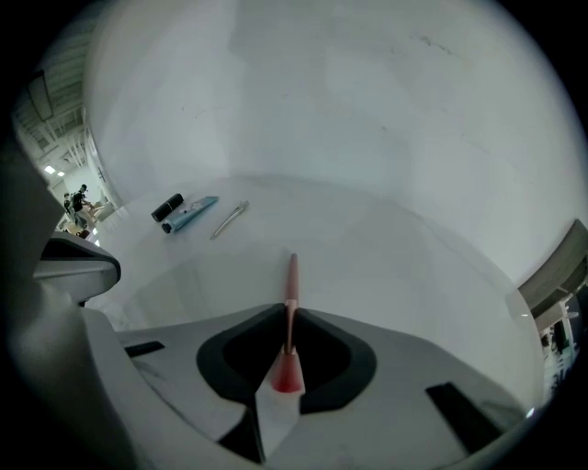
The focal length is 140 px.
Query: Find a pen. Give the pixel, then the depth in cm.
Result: 291,280, 12.9cm
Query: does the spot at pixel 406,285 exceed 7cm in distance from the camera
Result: Yep
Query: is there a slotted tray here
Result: Nope
